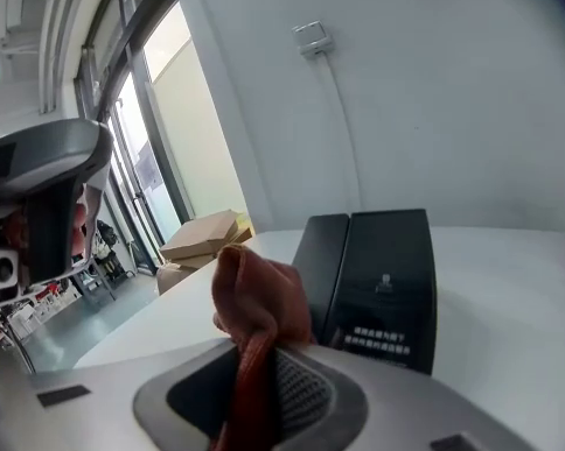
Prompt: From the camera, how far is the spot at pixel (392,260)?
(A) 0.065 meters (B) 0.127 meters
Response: B

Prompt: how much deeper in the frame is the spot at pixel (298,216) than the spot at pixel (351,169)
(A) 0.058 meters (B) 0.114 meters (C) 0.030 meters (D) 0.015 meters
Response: B

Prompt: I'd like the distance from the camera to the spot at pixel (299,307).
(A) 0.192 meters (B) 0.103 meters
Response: B

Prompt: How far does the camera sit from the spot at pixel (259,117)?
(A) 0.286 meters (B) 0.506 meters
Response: B

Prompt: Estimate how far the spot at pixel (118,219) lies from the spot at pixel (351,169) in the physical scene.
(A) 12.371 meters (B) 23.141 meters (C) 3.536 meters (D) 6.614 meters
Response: C

